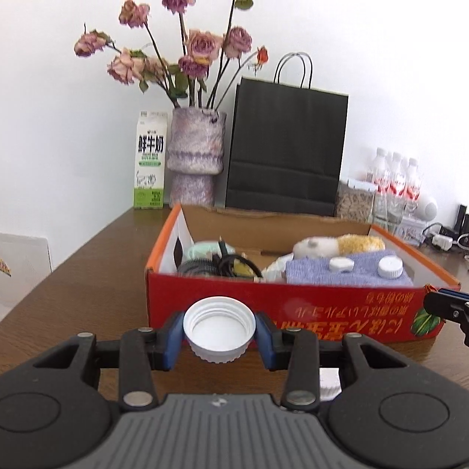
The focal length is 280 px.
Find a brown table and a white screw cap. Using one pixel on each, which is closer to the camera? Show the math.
Brown table: pixel (81, 283), depth ≈ 30.9 cm
White screw cap: pixel (219, 329), depth ≈ 13.2 cm
Depths: 13.2 < 30.9
Closer: white screw cap
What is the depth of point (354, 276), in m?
0.273
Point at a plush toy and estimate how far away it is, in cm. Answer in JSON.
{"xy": [338, 245], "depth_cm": 37.1}
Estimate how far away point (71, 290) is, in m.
0.289
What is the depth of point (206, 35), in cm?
40.4
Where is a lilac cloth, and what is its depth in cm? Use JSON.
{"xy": [345, 277], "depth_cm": 27.0}
